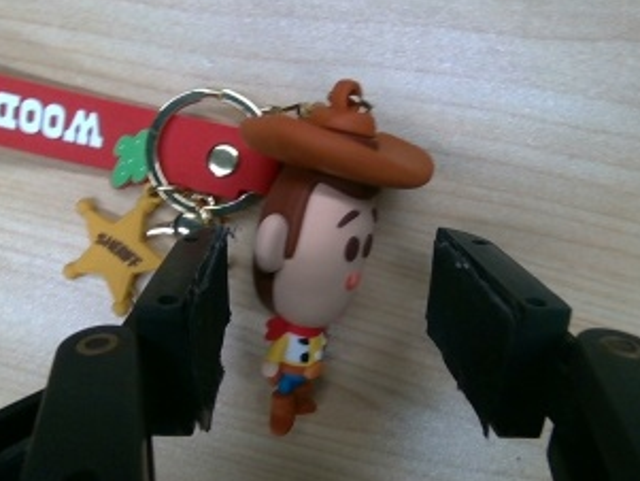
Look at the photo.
Relative to the camera, the spot at (x=500, y=88) sits at a depth of 4.5 in.
Between the spot at (x=500, y=88) and the spot at (x=175, y=105), the distance is 3.0 in.
The estimated depth of the spot at (x=128, y=352) from the camera is 2.4 in.
The camera depth at the spot at (x=332, y=471) is 4.7 in.
The camera depth at the spot at (x=536, y=318) is 2.7 in.
Measured point to point, the spot at (x=456, y=188) and the spot at (x=128, y=352) are 3.3 in apart.
